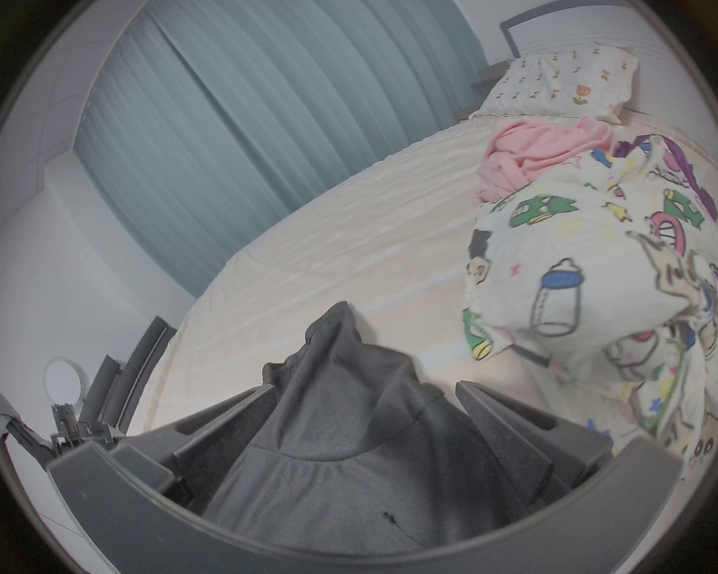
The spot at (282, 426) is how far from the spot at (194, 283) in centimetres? 246.3 cm
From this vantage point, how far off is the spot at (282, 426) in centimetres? 14.1 cm
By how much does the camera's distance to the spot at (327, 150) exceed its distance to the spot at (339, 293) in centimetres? 80.0 cm
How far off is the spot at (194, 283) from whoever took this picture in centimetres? 183.0 cm
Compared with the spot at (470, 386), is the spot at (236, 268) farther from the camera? yes
